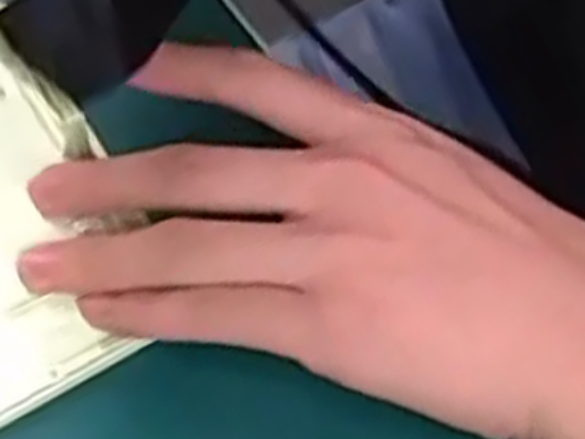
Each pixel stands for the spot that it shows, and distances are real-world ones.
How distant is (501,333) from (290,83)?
0.097 meters

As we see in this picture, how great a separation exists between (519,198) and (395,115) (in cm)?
4.3

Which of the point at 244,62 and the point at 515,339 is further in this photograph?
the point at 244,62

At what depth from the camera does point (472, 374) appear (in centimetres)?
33.1

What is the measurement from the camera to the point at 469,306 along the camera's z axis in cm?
33.3

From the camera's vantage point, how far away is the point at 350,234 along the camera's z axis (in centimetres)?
34.5

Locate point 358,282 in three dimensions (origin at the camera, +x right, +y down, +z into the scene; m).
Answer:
(0.018, 0.017, 0.339)

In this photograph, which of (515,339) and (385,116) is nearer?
(515,339)

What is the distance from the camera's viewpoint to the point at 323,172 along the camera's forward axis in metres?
0.354

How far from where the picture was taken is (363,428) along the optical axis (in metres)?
0.374

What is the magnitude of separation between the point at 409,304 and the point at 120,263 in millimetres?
85

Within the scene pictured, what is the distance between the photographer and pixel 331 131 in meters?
0.366

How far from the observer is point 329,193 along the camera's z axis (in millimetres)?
351

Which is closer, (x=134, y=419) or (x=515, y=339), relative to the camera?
(x=515, y=339)

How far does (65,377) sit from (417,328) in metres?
0.109

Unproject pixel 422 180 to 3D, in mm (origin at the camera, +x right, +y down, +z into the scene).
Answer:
(36, -11, 351)

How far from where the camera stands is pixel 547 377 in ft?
1.073

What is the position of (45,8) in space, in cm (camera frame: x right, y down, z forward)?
(-5.2, -4.4, 25.6)

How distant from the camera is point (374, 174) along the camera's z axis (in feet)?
1.150

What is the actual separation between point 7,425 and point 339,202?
0.119 m
